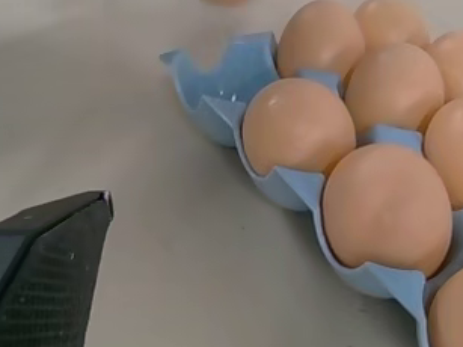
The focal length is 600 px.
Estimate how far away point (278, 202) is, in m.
0.231
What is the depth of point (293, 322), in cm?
19.5
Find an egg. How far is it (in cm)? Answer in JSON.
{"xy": [388, 216], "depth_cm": 18.5}
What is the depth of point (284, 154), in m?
0.209
